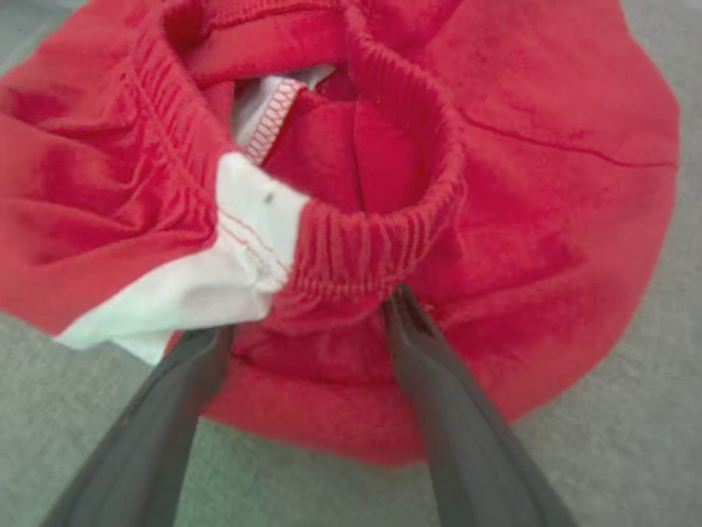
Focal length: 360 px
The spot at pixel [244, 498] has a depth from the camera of 7.8 centimeters.
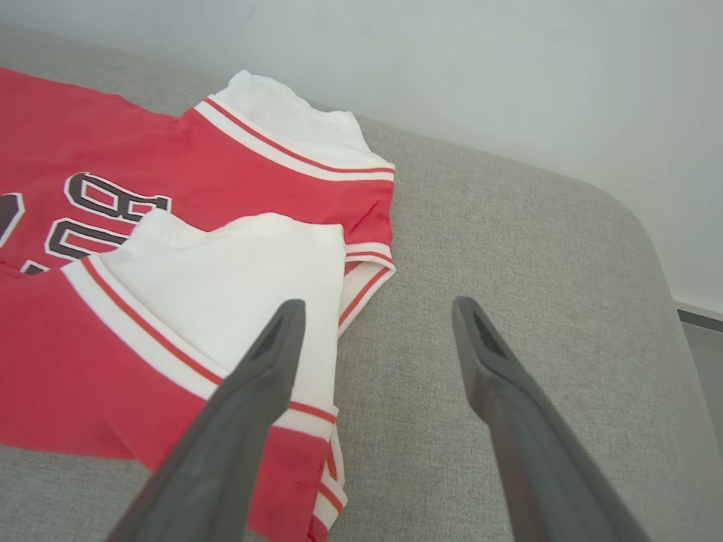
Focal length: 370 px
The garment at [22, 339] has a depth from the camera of 18.3 centimeters.
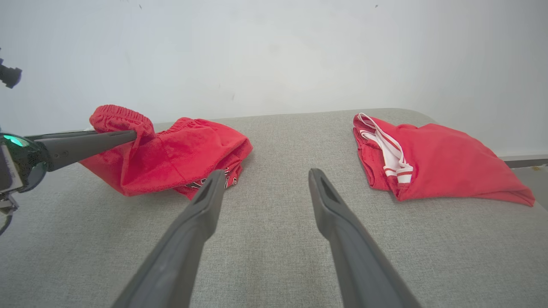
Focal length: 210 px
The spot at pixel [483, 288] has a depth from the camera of 18.1 centimeters.
